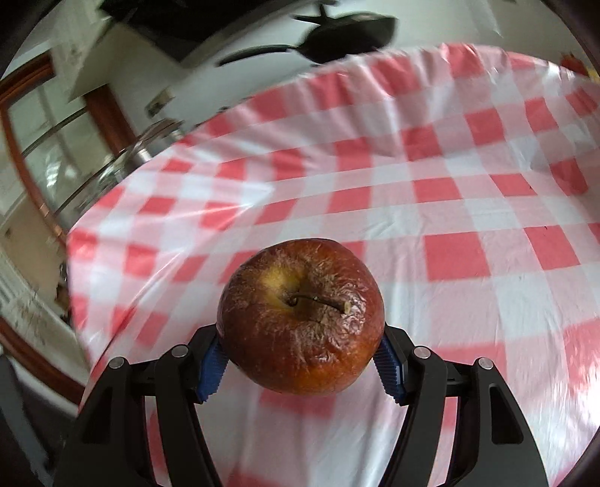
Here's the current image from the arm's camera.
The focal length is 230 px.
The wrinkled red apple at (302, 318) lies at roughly 75 mm from the camera.
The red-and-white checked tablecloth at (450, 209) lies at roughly 204 mm from the camera.
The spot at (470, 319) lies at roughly 123 mm from the camera.
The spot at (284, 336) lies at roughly 71 mm from the camera.
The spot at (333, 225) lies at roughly 261 mm from the camera.
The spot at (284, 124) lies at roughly 331 mm from the camera.
